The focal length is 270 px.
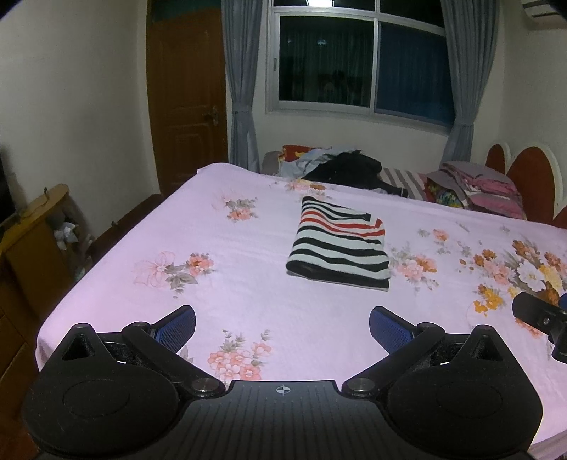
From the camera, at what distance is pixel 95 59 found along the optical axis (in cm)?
132.8

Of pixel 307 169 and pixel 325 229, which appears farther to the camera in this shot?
pixel 307 169

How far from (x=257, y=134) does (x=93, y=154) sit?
1.43 metres

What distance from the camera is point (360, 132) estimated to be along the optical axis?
1989mm

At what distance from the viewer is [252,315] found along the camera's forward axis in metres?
0.44

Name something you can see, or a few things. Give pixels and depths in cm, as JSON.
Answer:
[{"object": "wooden door", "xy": [186, 103], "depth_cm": 203.1}, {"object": "bed", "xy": [220, 283], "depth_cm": 49.9}, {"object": "folded striped shirt", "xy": [340, 244], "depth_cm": 55.7}]

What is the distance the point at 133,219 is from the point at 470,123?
3198mm

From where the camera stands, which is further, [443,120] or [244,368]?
[443,120]

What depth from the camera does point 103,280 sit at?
0.47 meters

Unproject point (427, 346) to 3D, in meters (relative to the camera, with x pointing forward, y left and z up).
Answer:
(0.078, -0.050, -0.035)

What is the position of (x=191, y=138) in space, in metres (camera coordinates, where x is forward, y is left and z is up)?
(2.209, 0.855, 0.988)

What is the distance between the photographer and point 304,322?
1.438ft

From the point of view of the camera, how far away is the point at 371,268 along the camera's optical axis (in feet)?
1.72

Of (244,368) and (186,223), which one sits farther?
(186,223)

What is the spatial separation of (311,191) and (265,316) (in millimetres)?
527

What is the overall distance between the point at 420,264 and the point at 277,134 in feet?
6.11

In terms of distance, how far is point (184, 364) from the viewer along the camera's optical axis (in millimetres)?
70

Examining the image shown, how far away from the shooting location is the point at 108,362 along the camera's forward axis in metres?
0.06
